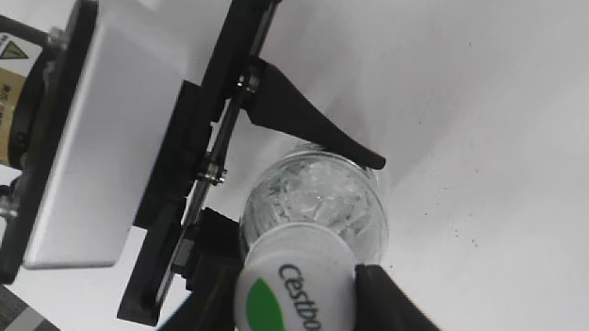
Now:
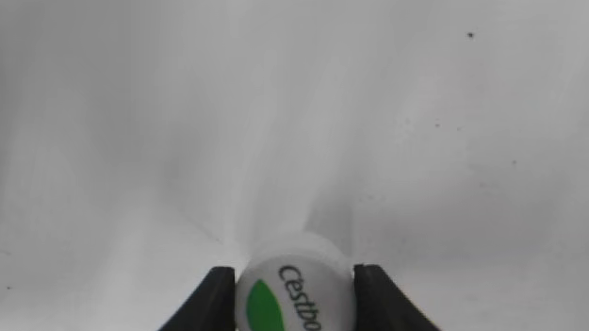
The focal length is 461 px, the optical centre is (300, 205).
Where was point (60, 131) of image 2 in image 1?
[548, 244]
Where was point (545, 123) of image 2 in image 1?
out of view
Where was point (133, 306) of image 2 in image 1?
[529, 328]
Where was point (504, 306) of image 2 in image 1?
out of view
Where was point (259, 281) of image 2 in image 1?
moved
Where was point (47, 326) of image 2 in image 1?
[481, 319]
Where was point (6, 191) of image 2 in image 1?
[503, 256]
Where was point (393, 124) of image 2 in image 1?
out of view
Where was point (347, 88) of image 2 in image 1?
out of view
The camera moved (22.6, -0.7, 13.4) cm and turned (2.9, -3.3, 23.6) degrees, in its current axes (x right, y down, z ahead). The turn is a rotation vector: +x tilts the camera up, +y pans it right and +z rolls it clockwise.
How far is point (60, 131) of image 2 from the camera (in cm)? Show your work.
Match in image 1: (548, 244)
Lens distortion: small
With the camera's turn undone = (548, 244) rotated by (-2.9, 3.3, -23.6) degrees = (582, 157)
Shift in x = 582 - 60 = 522 px
Pixels from centre = 582 - 300 = 282 px
Depth = (focal length * move right - pixels from centre * move ahead) / shift = (461 * 22.6 - 282 * 13.4) / 522 = (10418.6 - 3778.8) / 522 = 6639.8 / 522 = 12.7 cm
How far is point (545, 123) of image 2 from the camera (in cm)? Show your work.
Match in image 1: out of view, so can't triangulate
Depth ≈ 11.7 cm
